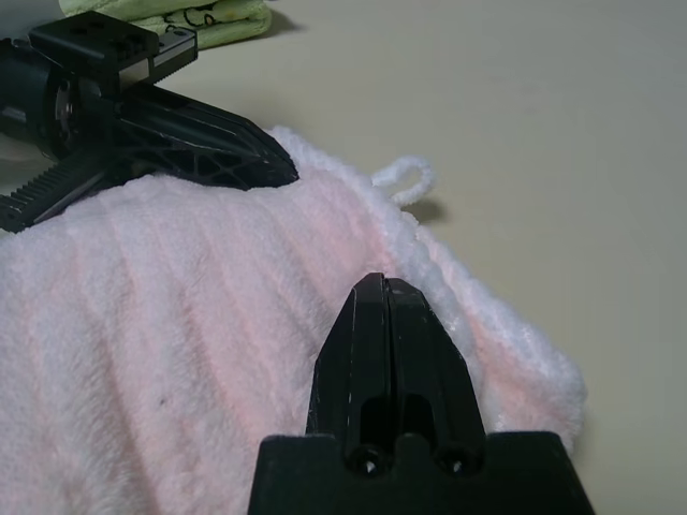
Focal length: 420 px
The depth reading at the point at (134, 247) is 12 cm.
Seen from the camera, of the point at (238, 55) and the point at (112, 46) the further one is the point at (238, 55).
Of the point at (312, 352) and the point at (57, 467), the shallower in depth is the point at (57, 467).
